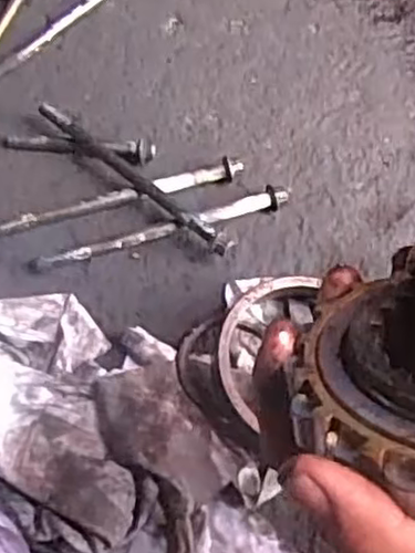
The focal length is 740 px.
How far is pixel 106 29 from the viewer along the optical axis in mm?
649

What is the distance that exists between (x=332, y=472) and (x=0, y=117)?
480 mm

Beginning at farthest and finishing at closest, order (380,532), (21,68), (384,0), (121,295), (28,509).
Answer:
1. (384,0)
2. (21,68)
3. (121,295)
4. (28,509)
5. (380,532)

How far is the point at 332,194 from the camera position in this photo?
59.8 centimetres

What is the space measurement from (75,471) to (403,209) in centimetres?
32.4

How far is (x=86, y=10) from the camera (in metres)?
0.645

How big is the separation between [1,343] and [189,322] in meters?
0.133

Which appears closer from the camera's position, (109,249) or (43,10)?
(109,249)

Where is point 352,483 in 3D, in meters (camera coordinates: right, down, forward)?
(0.038, 0.054, 0.201)

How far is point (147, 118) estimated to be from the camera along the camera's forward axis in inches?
24.16

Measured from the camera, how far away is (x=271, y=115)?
629mm

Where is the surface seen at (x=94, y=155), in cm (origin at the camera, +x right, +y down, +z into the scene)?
(-9.1, -9.8, 58.4)

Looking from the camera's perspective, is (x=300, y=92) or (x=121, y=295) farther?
(x=300, y=92)

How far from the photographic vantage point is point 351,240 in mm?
577

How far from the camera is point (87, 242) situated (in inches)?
21.88

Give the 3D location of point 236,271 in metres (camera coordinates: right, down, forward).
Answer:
(0.021, -0.004, 0.556)

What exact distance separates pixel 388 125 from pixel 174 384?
299mm

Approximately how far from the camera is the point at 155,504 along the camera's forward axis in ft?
1.513

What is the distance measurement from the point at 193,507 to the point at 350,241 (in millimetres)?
237

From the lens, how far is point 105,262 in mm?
547

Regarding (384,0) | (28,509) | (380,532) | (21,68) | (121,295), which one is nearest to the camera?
(380,532)

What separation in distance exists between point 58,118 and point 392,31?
1.066 feet

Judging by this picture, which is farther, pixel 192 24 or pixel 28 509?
pixel 192 24
